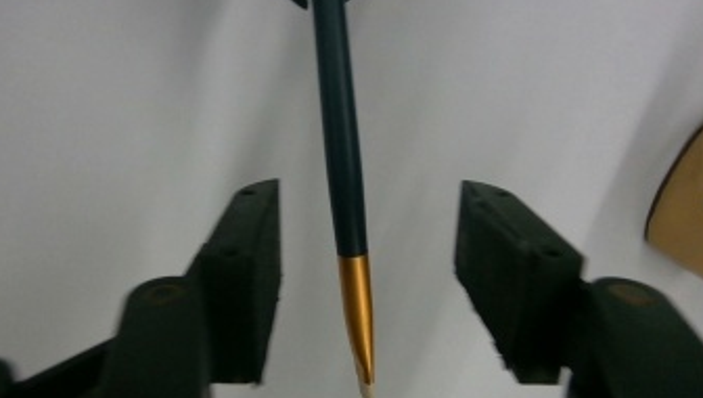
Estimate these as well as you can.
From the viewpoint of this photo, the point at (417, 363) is 200 millimetres away.
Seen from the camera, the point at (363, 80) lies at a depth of 161 millimetres.
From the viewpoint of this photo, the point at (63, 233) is 139 millimetres away.
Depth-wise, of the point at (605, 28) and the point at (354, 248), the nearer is the point at (354, 248).
